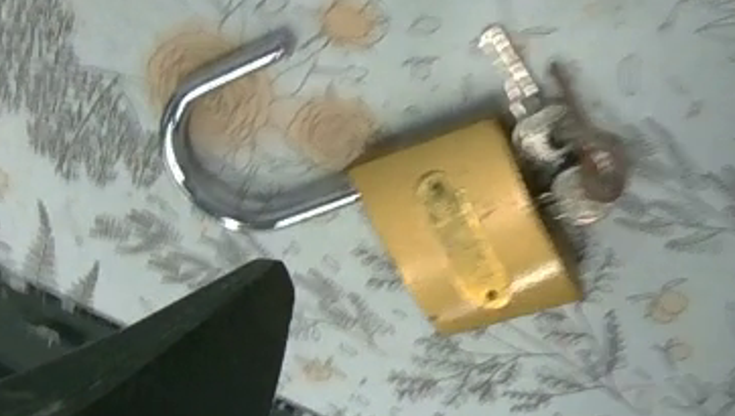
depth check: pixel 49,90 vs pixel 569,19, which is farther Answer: Between pixel 49,90 and pixel 569,19, the greater distance from the camera belongs to pixel 49,90.
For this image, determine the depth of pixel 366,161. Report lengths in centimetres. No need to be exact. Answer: From where the picture was taken, pixel 366,161 is about 27 cm away.
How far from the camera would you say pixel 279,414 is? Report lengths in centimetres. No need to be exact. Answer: The camera depth at pixel 279,414 is 35 cm.
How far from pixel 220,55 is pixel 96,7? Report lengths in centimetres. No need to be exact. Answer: The 3D distance between pixel 96,7 and pixel 220,55 comes to 4 cm.
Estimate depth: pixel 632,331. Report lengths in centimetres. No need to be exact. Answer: The camera's distance to pixel 632,331 comes out to 28 cm.
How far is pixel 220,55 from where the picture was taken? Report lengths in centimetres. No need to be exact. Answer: Along the camera's viewing axis, pixel 220,55 is 28 cm out.
